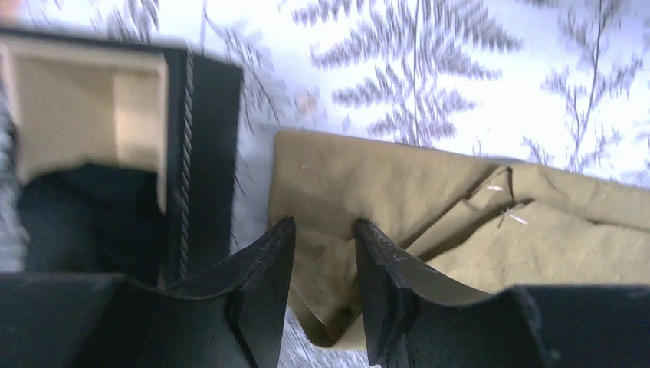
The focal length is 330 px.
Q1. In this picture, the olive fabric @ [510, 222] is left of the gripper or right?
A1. right

